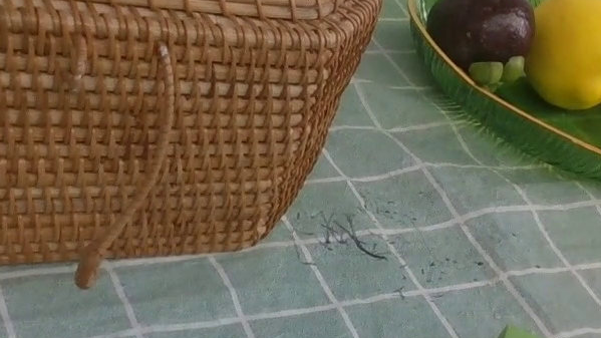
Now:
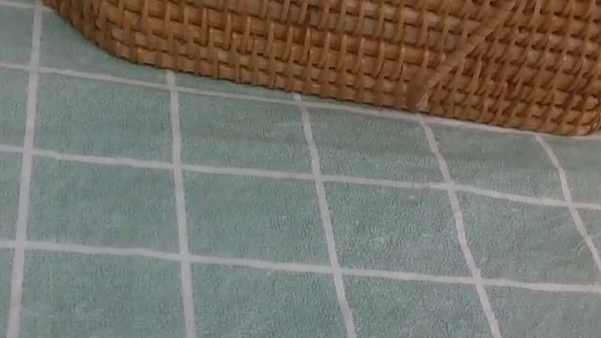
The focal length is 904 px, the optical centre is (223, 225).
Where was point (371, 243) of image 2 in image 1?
out of view
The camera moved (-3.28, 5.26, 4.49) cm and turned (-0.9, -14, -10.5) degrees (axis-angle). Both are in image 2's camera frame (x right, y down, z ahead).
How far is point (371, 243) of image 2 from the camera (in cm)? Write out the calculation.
Same point in image 1: out of view, so can't triangulate
Depth by eye ≈ 29.9 cm
